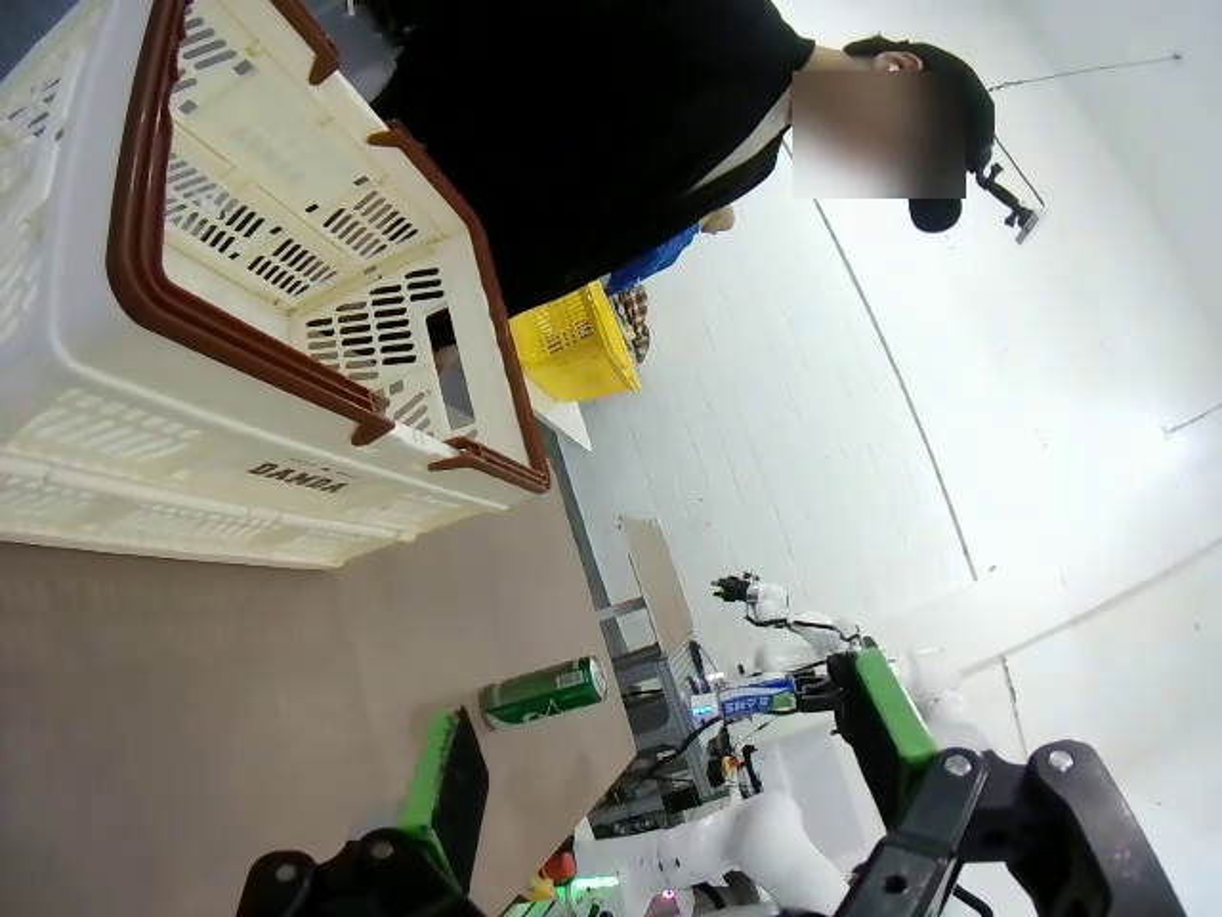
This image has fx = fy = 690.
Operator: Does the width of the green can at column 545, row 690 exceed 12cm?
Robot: no
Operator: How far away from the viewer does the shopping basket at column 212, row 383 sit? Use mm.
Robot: 198mm
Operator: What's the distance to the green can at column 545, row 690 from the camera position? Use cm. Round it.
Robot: 69cm
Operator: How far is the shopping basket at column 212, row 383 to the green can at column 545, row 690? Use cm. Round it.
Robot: 55cm
